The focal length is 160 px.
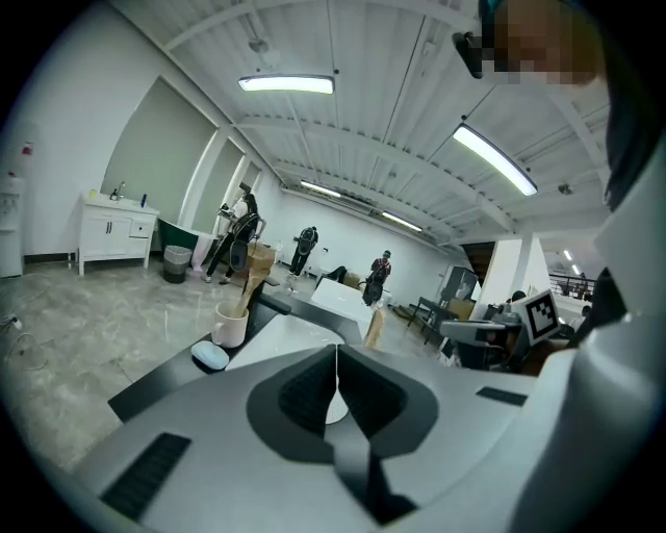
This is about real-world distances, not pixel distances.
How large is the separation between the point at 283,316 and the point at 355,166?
336.1cm

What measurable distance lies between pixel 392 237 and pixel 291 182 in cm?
366.7

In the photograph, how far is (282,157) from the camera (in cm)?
353.8

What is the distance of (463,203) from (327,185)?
3.43m

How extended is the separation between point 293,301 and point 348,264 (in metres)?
4.07

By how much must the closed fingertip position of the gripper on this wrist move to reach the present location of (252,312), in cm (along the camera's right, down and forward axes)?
(-25.1, 8.2, 32.0)

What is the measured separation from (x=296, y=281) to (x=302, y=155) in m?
3.10

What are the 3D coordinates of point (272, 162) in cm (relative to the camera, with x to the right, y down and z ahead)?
(-168.6, -288.9, 368.7)

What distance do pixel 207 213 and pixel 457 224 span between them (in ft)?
19.33

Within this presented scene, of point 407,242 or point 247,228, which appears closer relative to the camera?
point 247,228

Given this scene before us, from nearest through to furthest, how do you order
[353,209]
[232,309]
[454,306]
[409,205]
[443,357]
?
[232,309], [443,357], [454,306], [409,205], [353,209]

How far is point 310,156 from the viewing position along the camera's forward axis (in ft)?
9.30

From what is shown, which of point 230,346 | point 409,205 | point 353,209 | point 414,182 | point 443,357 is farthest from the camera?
point 353,209

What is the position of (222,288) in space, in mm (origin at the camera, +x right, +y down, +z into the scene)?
(-1648, 316, 2031)

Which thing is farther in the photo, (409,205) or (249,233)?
(409,205)

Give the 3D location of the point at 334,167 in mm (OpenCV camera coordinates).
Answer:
(27, -2346, 3285)

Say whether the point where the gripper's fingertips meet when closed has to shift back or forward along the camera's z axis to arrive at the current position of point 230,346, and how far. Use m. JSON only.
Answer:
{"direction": "forward", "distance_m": 0.218}

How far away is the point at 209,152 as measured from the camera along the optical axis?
2094mm

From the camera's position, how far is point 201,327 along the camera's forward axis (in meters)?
1.18

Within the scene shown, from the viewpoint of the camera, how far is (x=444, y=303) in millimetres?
3483

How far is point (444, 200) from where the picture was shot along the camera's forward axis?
105.50 inches

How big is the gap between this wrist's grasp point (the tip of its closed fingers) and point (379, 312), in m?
0.34

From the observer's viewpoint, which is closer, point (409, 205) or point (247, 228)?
point (247, 228)

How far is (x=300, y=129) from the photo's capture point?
1.96 meters

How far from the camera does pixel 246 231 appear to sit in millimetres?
2112

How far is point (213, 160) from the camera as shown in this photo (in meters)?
2.25

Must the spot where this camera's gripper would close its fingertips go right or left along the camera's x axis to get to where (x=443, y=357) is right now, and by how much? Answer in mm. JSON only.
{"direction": "right", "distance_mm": 1979}
